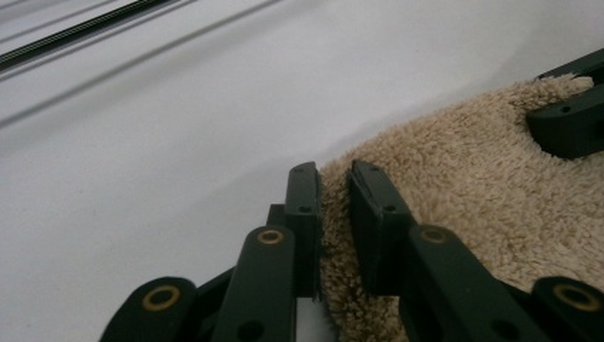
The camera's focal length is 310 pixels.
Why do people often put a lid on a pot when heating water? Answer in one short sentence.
A lid keeps the heat in so the water boils faster.
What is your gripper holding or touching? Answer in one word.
Towel
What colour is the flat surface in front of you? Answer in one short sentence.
The flat surface is white.
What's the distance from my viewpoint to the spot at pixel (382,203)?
The spot at pixel (382,203) sits about 7.5 cm away.
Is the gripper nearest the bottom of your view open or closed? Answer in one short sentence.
It is mostly closed, with the fluffy material pinched between its fingers.
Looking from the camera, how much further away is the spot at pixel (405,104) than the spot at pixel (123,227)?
Roughly 3.2 cm.
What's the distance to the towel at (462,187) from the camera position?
Maybe 9.9 cm.
